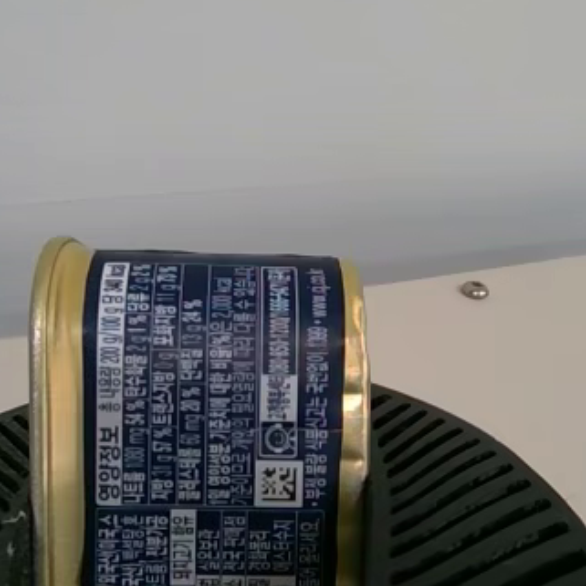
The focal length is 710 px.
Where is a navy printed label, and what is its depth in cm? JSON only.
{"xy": [210, 353], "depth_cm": 9.9}
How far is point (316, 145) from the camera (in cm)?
34.4
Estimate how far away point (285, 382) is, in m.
0.100
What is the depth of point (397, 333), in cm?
31.9
